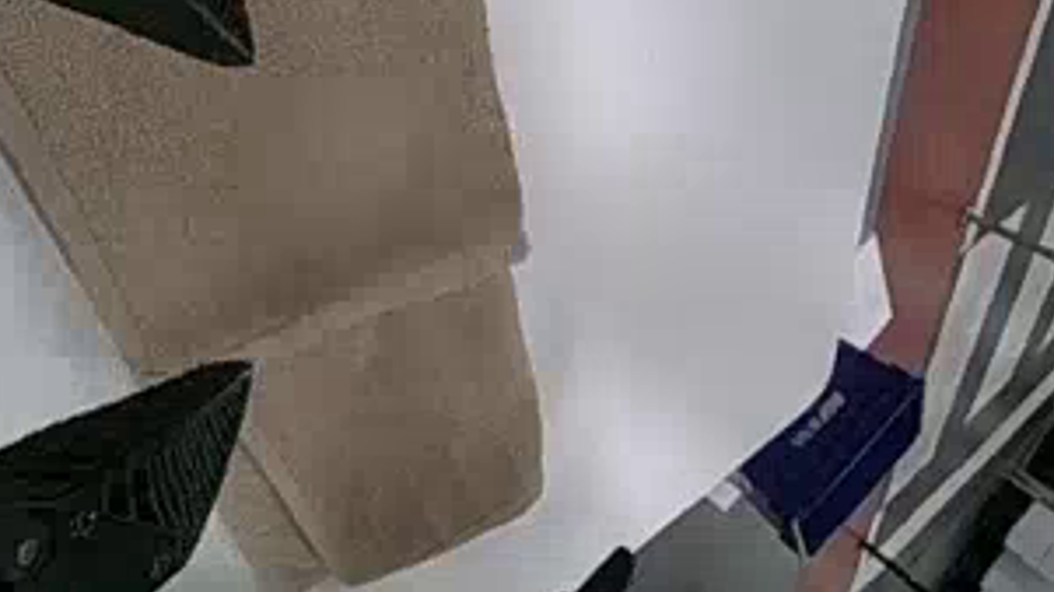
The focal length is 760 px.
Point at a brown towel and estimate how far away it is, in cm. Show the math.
Position in the image: (278, 197)
Edge pixels: (47, 221), (509, 143)
Size in the image = sqrt((509 - 47)**2 + (221 - 143)**2) = 469 px
Real size ~ 18.0 cm
Depth = focal length * real size / size in the image = 760 * 18.0 / 469 = 29.2 cm
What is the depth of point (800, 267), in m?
0.624
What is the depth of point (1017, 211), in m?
3.517
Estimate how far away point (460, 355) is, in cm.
39.2
